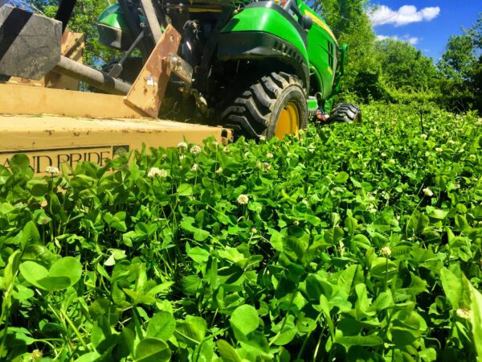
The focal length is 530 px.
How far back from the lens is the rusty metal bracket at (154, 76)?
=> Around 3.18 m.
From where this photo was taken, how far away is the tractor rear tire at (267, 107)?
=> Around 3.45 m.
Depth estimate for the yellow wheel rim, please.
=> Around 4.00 m.
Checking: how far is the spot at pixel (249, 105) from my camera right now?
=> Around 3.44 m.
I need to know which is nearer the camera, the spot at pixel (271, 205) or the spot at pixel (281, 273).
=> The spot at pixel (281, 273).
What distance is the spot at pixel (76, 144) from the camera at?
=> Around 2.50 m.
